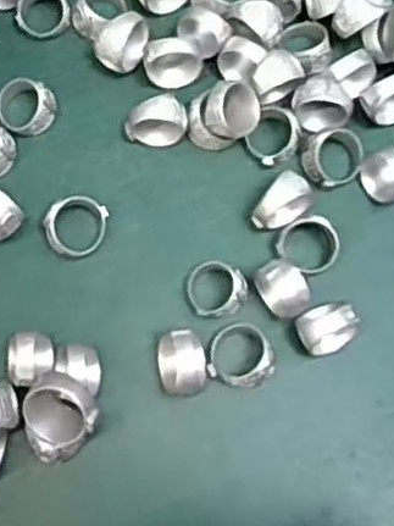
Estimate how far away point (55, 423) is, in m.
0.321
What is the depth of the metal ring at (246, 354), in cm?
34.8
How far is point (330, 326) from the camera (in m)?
0.340
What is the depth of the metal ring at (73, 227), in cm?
36.9
